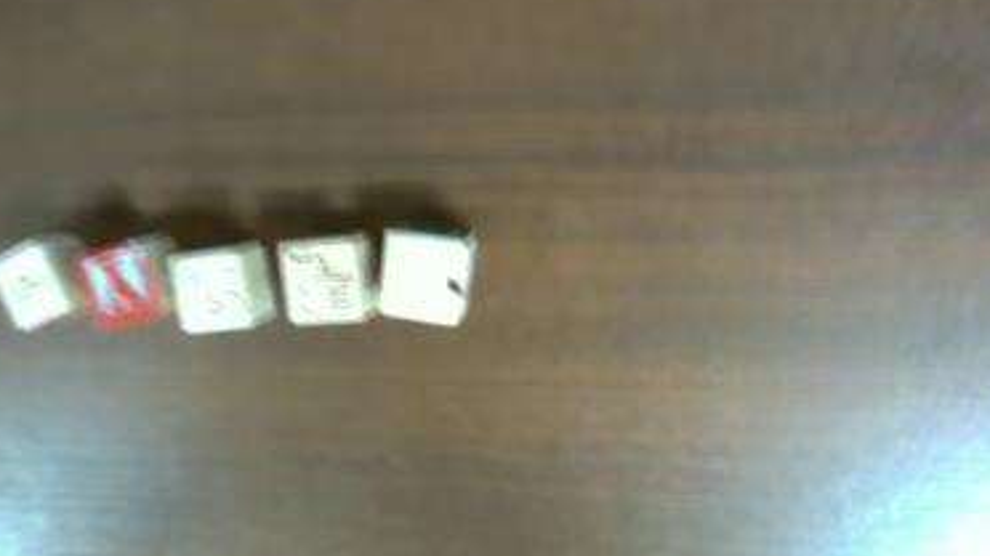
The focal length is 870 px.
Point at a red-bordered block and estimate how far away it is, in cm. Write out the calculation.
Pixel: (126, 264)
Endpoints: (119, 243), (139, 323)
Span in pixels = √((139 - 119)² + (323 - 243)²) = 82 px
Actual span ≈ 3.3 cm
Distance from the camera = focal length × actual span / span in pixels = 870 × 3.3 / 82 = 35.0 cm
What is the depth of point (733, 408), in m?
0.332
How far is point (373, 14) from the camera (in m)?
0.325
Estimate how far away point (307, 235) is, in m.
0.356
